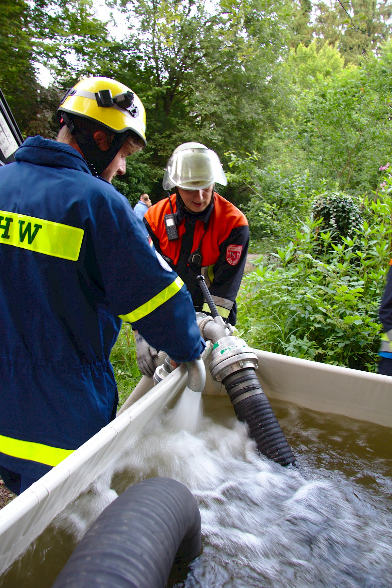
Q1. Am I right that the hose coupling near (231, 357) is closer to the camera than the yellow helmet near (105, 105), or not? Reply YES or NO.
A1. NO.

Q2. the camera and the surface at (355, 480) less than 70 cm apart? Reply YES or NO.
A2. NO.

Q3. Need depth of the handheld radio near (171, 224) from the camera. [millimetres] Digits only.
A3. 2578

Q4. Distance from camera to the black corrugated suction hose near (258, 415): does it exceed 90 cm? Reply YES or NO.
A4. YES.

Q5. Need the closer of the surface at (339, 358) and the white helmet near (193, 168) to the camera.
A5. white helmet near (193, 168)

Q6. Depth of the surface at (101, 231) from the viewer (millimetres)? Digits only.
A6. 1368

